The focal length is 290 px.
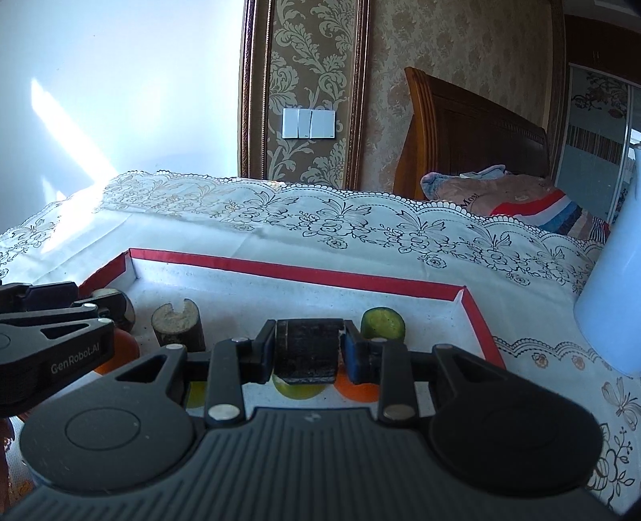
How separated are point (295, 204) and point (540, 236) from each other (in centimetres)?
43.6

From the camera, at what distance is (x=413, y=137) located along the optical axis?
1014 mm

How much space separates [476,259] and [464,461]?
0.356 m

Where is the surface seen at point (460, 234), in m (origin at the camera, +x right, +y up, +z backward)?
(0.223, 0.029, -0.408)

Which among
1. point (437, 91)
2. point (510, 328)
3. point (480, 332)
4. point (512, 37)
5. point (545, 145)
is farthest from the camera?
point (545, 145)

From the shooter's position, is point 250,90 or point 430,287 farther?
point 250,90

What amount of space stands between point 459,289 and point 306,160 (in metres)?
0.736

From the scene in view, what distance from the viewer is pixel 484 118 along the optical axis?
1.167 m

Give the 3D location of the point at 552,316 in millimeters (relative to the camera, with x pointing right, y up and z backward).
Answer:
(262, -68, -240)

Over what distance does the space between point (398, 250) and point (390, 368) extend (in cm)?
28.9

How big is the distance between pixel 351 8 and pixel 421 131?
0.509 meters

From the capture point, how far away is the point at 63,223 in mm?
365

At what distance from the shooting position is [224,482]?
3.6 cm

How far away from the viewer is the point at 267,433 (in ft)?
0.162

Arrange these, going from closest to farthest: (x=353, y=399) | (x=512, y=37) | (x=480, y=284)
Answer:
(x=353, y=399) < (x=480, y=284) < (x=512, y=37)

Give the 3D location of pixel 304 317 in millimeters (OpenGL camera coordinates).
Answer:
(-5, -50, -234)

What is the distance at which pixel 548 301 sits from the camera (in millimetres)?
264

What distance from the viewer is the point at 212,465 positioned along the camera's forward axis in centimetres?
4.0

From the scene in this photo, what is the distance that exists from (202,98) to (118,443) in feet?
2.688

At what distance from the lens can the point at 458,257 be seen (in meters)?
0.341

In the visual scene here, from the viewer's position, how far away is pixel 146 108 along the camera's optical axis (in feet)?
2.096

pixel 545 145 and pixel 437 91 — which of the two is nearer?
pixel 437 91

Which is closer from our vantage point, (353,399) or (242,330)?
(353,399)
